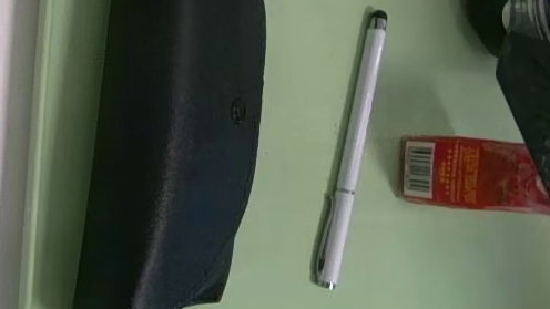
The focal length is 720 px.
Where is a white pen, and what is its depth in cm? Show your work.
Pixel: (356, 134)
Endpoints: (323, 286), (382, 11)
Span in pixels = sqrt((382 - 323)^2 + (286 - 11)^2) = 281 px
Actual span ≈ 13.8 cm
Depth = focal length * actual span / span in pixels = 720 * 13.8 / 281 = 35.4 cm
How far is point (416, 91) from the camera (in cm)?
38.2
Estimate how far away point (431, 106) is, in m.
0.389
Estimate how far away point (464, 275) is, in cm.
40.3
